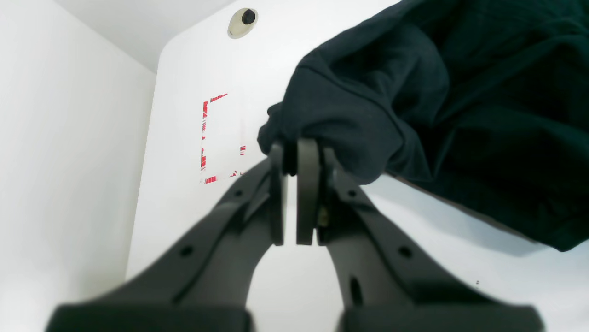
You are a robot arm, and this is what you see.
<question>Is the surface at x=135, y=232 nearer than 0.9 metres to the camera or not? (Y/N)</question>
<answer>Y.</answer>
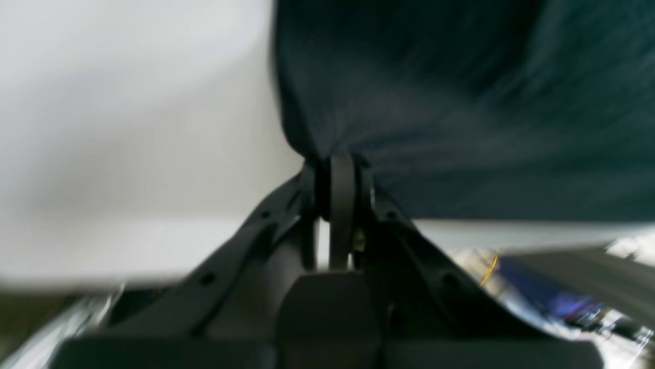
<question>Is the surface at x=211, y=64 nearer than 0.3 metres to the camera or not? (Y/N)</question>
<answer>Y.</answer>
